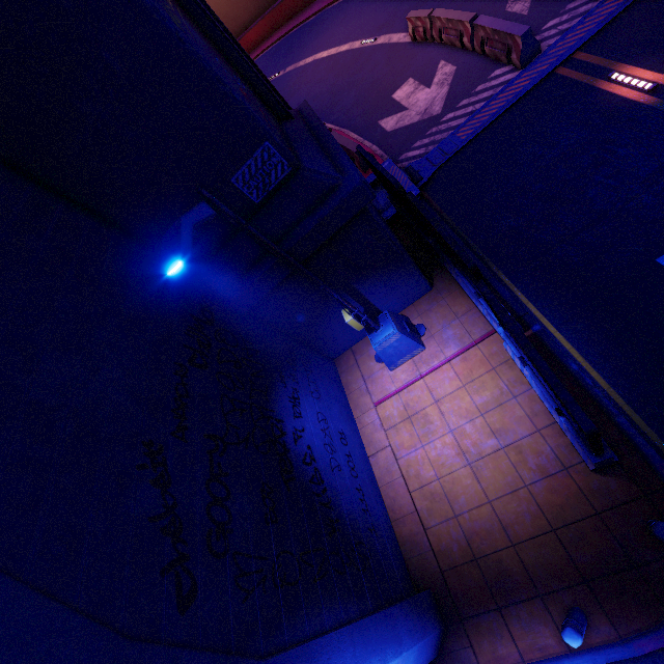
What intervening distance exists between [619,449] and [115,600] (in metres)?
6.89

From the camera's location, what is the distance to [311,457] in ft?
20.3

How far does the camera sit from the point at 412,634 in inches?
197

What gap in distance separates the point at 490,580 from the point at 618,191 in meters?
7.97

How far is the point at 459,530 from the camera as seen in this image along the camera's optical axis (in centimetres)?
617

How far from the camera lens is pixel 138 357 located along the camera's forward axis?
4.50 metres

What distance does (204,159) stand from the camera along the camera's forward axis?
531 cm

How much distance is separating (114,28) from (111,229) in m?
2.72

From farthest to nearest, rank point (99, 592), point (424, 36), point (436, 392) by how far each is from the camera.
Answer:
point (424, 36) > point (436, 392) > point (99, 592)

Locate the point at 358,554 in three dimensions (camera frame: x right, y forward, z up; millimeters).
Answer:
(447, 5609, -3760)

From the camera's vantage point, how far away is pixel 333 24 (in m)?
20.7

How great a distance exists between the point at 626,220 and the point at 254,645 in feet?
30.3

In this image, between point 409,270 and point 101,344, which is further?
point 409,270

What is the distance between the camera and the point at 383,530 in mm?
6582

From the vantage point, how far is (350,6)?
20.1m

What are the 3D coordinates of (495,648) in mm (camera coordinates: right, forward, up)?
(2590, 5262, -5023)

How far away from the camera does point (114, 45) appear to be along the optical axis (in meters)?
4.11

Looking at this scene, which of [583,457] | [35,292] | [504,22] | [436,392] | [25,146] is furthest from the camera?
[504,22]

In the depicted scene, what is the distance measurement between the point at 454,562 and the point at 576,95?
11.1m

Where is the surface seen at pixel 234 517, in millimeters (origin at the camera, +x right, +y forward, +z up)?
(-1234, 4223, -2355)

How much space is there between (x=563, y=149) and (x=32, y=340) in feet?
35.6

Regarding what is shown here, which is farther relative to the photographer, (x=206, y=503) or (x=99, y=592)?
(x=206, y=503)

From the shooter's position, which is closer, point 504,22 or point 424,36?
point 504,22
